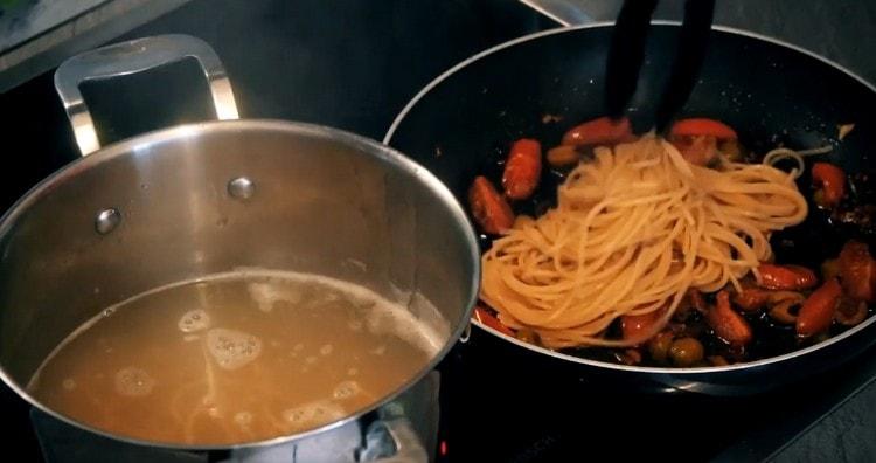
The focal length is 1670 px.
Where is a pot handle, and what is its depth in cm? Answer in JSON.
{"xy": [134, 64], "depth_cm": 85.4}
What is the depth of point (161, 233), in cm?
86.7
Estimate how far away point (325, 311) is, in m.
0.861
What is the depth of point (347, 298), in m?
0.873
